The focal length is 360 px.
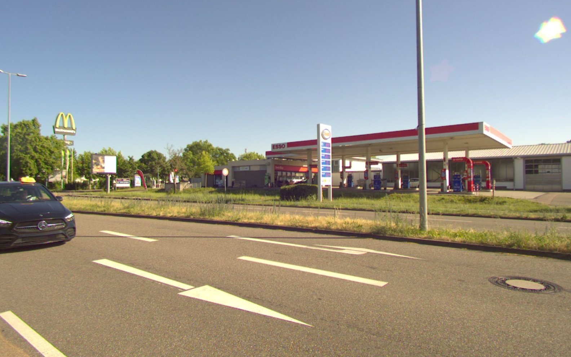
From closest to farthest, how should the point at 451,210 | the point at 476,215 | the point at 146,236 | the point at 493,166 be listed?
1. the point at 146,236
2. the point at 476,215
3. the point at 451,210
4. the point at 493,166

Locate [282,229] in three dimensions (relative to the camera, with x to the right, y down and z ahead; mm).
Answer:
(-90, 1462, 10604)

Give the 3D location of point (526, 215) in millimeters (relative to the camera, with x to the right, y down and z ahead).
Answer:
(11638, 1757, 18103)

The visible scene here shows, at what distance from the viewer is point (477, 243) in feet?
25.4

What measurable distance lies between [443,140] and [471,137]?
7.87ft

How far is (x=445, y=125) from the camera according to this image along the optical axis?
32269 mm

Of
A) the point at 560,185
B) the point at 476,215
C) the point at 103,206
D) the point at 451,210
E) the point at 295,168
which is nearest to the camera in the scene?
the point at 103,206

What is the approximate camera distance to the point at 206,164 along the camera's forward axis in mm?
39131

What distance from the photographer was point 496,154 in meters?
52.0

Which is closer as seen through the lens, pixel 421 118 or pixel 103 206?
pixel 421 118

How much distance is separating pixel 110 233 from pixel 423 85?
30.6ft

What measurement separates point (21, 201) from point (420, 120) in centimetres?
1073

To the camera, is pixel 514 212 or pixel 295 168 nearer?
pixel 514 212

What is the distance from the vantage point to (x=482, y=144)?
129 feet

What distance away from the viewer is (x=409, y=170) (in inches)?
2282

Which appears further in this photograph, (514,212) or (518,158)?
(518,158)

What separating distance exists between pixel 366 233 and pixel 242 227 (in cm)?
413

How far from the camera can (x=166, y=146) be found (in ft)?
146

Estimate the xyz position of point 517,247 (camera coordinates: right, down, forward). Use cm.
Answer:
(453, 131, 731)

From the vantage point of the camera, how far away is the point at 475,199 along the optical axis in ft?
90.8

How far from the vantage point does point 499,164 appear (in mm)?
50488

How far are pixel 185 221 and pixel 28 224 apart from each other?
5554 mm

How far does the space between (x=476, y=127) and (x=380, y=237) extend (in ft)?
86.8
